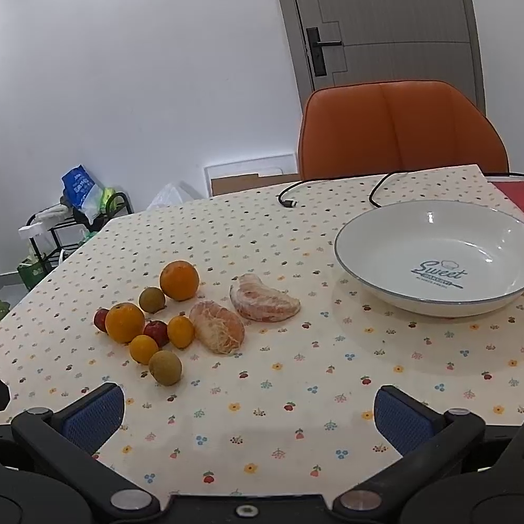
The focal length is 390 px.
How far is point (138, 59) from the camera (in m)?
1.60
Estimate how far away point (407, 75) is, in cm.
143.9
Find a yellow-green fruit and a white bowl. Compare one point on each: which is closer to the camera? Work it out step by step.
Yellow-green fruit: at (164, 364), depth ≈ 28.7 cm
White bowl: at (435, 258), depth ≈ 35.9 cm
Compare the depths: 28.7 < 35.9
Answer: yellow-green fruit
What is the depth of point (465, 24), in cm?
123.3
